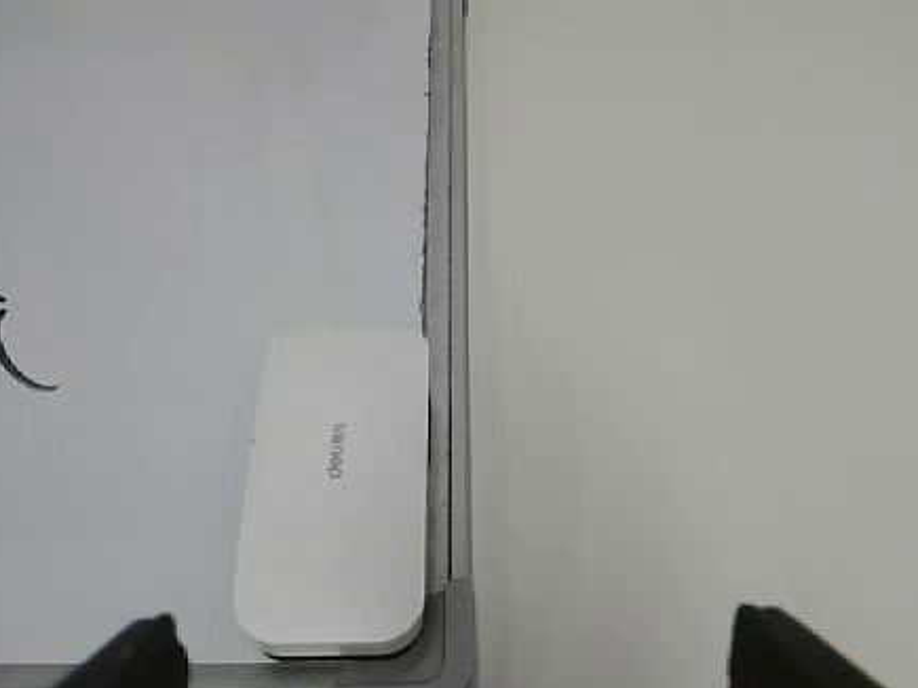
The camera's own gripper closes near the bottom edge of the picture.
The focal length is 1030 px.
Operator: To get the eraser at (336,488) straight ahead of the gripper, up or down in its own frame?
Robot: down
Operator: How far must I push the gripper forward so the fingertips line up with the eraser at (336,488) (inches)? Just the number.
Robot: 8.4
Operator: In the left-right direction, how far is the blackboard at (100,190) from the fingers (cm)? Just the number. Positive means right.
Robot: -15.0
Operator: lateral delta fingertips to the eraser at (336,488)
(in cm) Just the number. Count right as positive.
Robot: -3.5
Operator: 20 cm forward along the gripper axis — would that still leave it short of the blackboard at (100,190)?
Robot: yes
